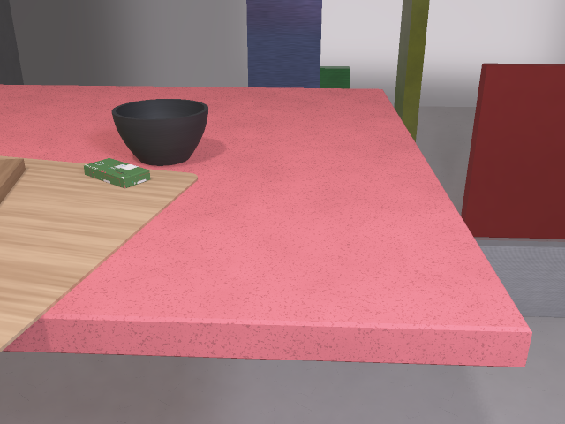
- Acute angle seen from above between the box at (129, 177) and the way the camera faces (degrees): 53 degrees
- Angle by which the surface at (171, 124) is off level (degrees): 83 degrees
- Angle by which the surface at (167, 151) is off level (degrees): 61 degrees
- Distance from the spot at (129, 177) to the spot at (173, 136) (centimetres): 6 centimetres
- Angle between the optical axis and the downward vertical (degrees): 67 degrees
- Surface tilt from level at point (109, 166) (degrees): 0 degrees
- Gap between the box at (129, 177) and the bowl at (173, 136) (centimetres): 2 centimetres
